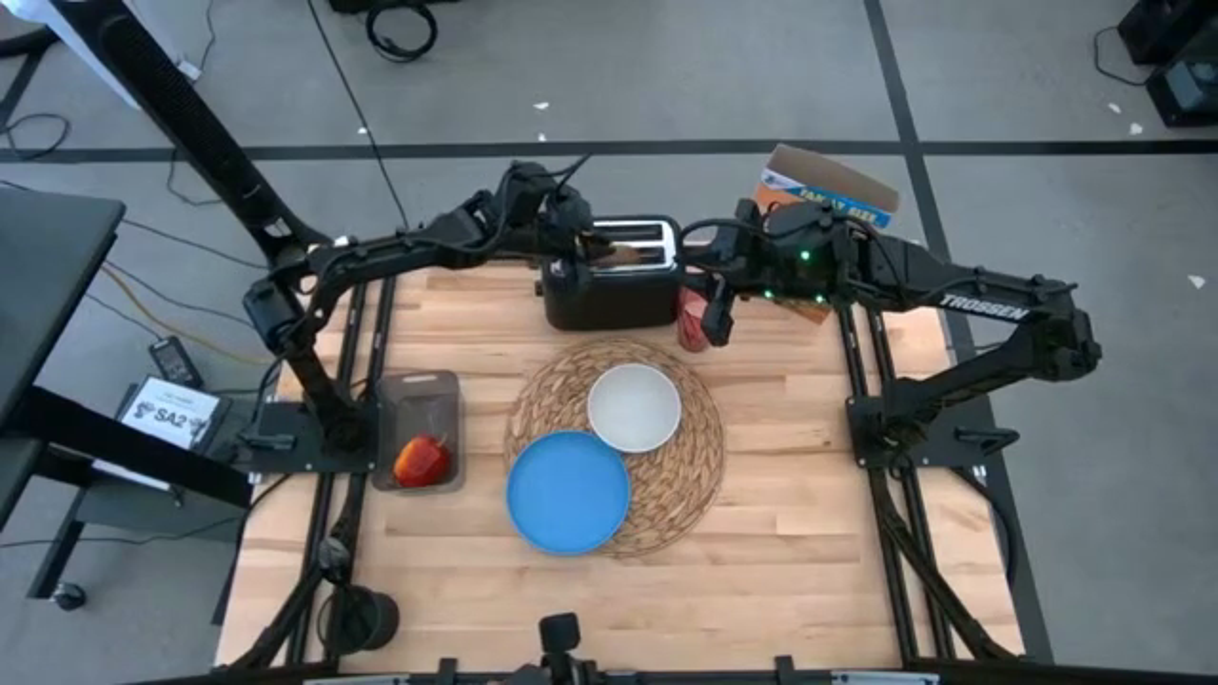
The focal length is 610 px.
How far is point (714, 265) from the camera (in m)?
0.770
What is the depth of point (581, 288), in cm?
88.0
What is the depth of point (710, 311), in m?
0.686
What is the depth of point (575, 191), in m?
0.870
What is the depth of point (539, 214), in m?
0.886
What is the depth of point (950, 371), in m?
0.837
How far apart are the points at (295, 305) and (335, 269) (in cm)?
6.9
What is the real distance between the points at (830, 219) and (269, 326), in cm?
61.7
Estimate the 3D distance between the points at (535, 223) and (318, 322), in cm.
32.3
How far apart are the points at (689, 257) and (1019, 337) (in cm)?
41.3
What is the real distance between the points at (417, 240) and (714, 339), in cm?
39.3
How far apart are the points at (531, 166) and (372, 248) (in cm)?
24.0
